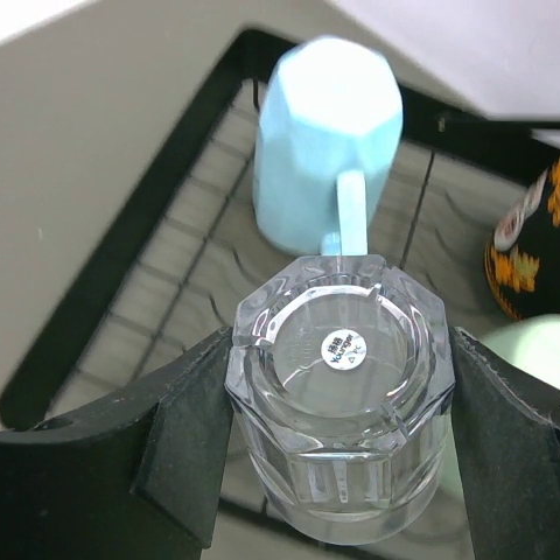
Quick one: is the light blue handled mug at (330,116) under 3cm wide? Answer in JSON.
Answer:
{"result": false}
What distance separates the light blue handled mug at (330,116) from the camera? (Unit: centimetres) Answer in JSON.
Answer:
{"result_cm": 21.0}
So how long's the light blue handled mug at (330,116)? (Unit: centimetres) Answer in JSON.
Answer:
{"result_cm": 12.8}
